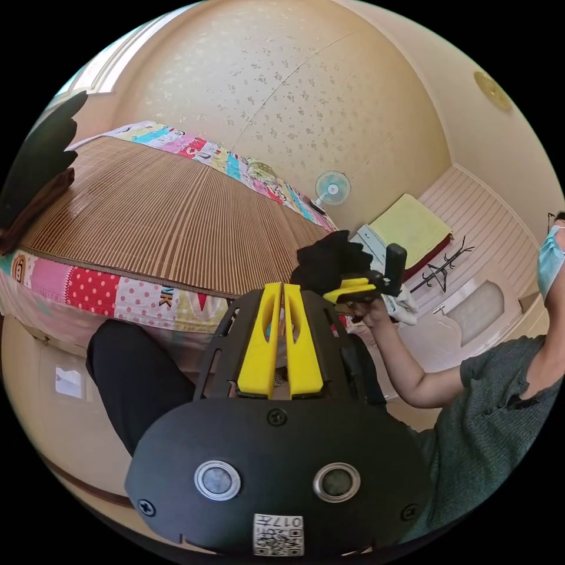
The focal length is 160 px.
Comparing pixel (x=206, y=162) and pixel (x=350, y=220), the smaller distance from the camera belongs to pixel (x=206, y=162).
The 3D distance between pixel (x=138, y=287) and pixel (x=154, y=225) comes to 21.6 centimetres.
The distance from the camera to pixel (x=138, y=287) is 26.3 centimetres.
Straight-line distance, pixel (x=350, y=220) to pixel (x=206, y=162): 239.5 centimetres.
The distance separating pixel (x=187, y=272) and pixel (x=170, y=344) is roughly 17.9 centimetres.
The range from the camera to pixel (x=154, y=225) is 36.5 centimetres.
